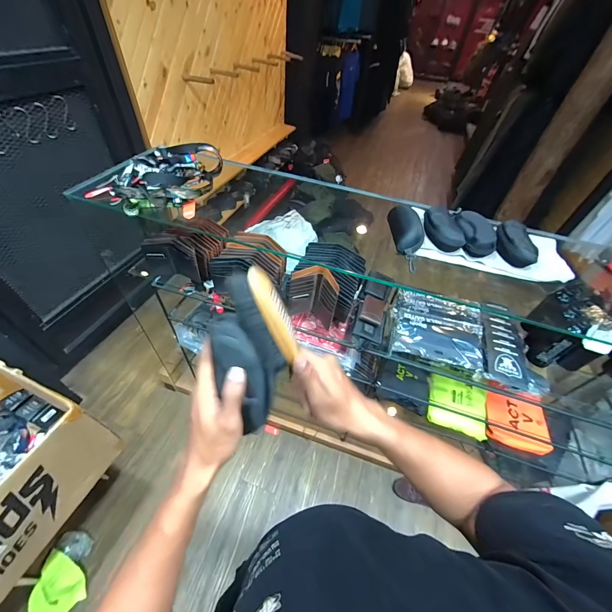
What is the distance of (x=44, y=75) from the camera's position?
1.08 metres

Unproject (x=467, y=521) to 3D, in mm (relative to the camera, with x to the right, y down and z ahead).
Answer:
(213, 284, 369)

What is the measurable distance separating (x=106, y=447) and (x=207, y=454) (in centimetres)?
82.0

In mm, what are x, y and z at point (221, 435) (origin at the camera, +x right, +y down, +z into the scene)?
(-93, 142, 308)

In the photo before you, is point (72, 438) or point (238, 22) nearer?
point (72, 438)

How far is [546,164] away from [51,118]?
9.540 feet

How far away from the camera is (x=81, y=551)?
1.07m

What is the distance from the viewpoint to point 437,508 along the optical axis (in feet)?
1.29

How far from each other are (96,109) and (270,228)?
1.12 m

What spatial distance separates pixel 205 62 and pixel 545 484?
2.87 meters

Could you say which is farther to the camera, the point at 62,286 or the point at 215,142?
the point at 215,142

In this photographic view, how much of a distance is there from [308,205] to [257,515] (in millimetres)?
2290

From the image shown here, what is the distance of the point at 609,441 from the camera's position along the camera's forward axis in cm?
105.1

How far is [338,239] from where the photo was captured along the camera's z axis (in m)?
2.22

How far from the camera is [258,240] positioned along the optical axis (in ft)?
3.25

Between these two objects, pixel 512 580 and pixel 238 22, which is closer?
pixel 512 580

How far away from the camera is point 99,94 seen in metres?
1.30

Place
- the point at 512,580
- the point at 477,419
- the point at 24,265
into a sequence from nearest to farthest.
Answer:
the point at 512,580
the point at 477,419
the point at 24,265

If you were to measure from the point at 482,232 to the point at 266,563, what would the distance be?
752 mm

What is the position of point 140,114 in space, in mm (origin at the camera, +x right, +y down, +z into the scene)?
(-860, -998, 1465)

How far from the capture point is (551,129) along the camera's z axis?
2023 mm

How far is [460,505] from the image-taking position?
1.224ft

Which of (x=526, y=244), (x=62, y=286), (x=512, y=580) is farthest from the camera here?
(x=62, y=286)
